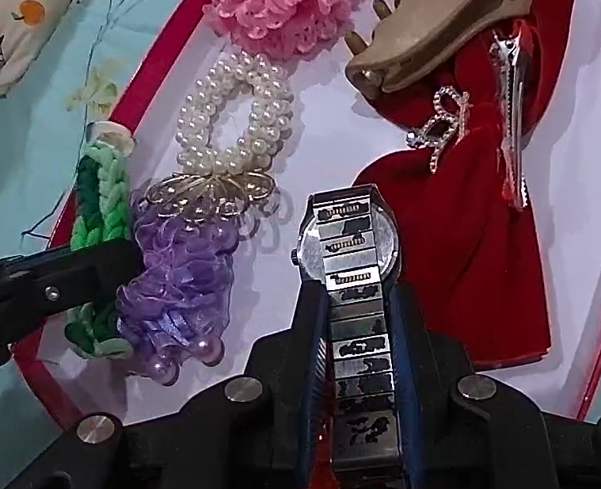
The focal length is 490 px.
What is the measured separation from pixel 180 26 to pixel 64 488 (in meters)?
0.21

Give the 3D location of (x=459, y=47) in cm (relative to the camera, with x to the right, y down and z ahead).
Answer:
(5.0, -6.2, 13.9)

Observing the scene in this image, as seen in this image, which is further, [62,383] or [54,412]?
[62,383]

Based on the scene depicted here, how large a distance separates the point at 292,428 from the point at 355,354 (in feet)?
0.13

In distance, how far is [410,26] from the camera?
14.0cm

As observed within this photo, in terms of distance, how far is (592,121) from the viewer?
12.9 centimetres

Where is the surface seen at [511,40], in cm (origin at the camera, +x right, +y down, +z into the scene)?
(6.4, -6.0, 12.8)

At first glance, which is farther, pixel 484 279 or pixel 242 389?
pixel 484 279

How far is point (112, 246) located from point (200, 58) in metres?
0.12

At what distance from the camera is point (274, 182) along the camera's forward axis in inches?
7.24

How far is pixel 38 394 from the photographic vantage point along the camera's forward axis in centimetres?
18.0

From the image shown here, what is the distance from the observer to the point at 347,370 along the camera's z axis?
111 millimetres

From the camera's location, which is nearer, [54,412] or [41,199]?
[54,412]

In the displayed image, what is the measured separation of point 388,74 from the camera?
0.490 feet

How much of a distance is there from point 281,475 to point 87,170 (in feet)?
0.47

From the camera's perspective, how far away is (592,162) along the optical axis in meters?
0.13

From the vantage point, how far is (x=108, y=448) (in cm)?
7.1

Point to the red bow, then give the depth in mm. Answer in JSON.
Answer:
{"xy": [471, 228], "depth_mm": 123}

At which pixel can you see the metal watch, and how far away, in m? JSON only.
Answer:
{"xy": [350, 240], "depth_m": 0.131}
